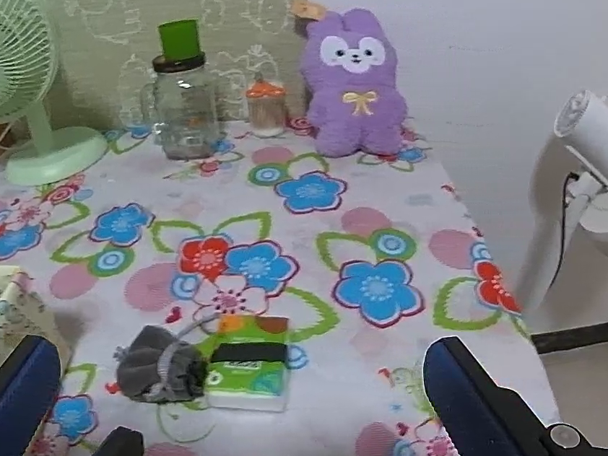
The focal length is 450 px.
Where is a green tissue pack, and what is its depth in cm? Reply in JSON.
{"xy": [250, 366], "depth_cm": 28.9}
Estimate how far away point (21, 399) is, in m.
0.09
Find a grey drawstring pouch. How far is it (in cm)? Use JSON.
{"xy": [162, 369], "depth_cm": 28.0}
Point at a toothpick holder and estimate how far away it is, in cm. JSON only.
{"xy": [267, 105], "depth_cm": 62.2}
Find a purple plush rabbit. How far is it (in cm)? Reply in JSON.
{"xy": [355, 84], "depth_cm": 55.1}
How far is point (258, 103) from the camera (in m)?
0.62
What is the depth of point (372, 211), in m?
0.47
